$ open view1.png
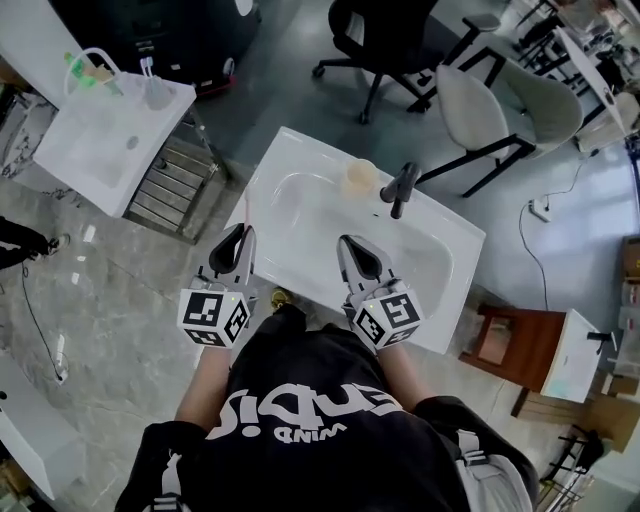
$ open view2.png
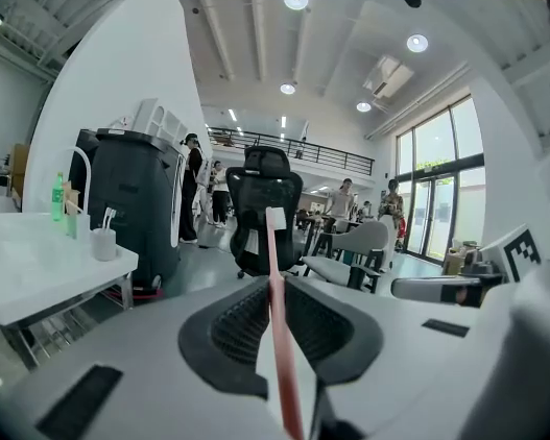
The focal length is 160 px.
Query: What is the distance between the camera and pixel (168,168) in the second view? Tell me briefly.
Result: Estimated at 0.88 m.
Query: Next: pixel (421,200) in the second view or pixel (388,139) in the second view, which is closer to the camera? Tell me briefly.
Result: Pixel (421,200) in the second view is closer.
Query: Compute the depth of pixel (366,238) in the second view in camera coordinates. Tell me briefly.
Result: 1.07 m or so.
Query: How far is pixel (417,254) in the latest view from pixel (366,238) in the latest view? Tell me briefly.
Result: Somewhere around 4.26 m.
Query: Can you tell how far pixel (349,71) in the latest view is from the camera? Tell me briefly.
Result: I'd estimate 3.66 m.
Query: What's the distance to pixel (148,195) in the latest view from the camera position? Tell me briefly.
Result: 0.77 m or so.
